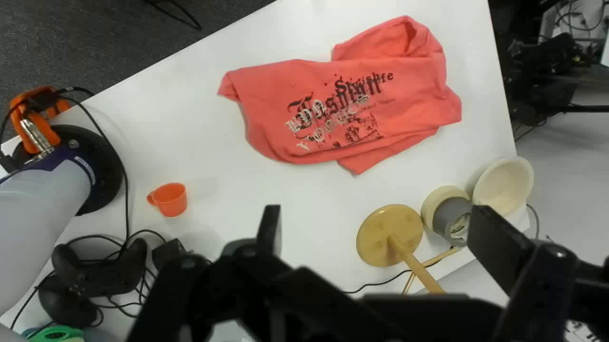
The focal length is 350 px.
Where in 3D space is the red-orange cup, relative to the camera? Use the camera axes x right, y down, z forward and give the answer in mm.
(-245, 51, 629)
